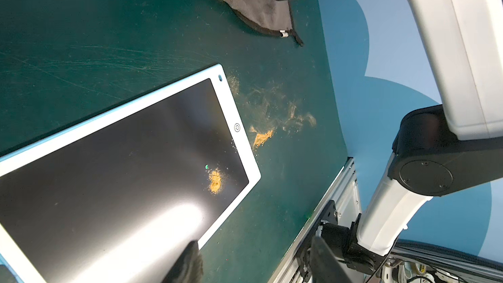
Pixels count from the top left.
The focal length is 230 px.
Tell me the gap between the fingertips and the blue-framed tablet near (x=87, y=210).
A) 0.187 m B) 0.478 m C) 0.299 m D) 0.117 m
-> A
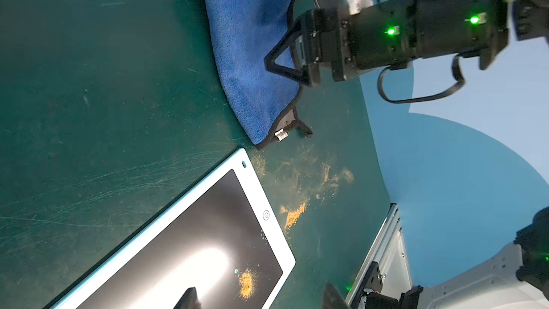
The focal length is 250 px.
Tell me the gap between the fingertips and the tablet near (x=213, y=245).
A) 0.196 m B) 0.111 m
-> A
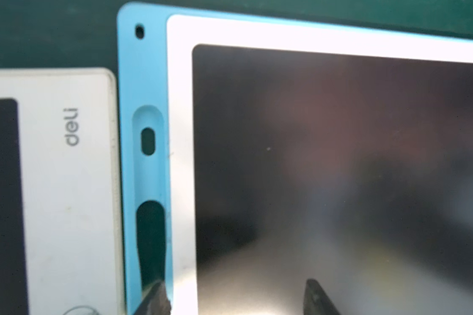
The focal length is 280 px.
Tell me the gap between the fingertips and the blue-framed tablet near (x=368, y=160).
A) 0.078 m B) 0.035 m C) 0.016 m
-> A
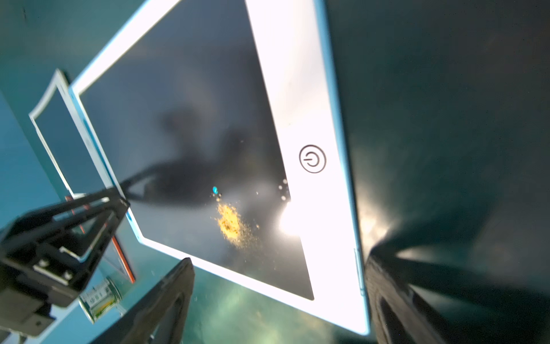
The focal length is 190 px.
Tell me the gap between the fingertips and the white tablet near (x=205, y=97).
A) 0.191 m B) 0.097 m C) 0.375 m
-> B
